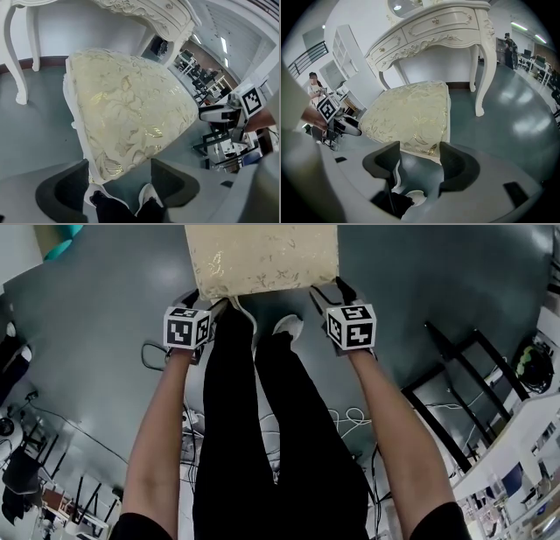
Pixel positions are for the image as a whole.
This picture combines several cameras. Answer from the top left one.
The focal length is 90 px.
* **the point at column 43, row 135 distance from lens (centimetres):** 26.9
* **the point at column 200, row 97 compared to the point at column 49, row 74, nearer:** point at column 49, row 74
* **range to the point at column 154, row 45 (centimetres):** 297.5
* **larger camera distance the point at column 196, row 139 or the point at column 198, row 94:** point at column 198, row 94
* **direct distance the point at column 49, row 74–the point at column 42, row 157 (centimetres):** 66.5
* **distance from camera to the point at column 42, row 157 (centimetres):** 21.8
